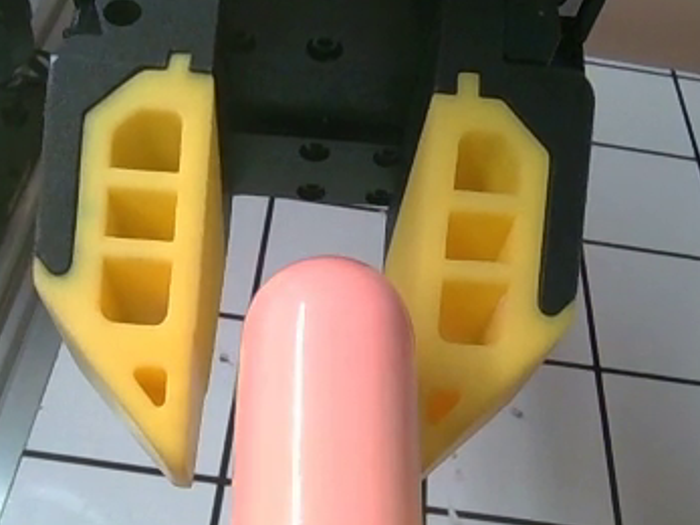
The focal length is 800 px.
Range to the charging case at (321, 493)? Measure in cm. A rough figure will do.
about 8 centimetres
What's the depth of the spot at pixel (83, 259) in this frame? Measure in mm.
about 119 millimetres
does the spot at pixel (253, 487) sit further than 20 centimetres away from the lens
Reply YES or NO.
NO
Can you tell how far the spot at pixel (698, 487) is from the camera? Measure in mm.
about 420 millimetres
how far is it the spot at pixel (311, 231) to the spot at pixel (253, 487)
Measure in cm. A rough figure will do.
about 42 centimetres
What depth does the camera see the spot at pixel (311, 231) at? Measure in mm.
about 497 millimetres
